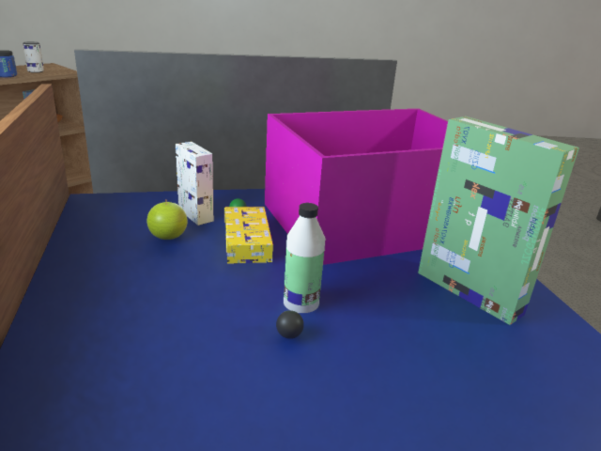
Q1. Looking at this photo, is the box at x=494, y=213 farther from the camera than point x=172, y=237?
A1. No.

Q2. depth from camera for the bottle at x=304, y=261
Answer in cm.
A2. 78.5

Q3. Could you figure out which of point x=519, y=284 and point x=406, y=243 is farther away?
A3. point x=406, y=243

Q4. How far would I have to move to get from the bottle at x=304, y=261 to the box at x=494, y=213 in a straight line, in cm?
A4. 31.7

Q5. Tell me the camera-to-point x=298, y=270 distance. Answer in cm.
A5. 79.4

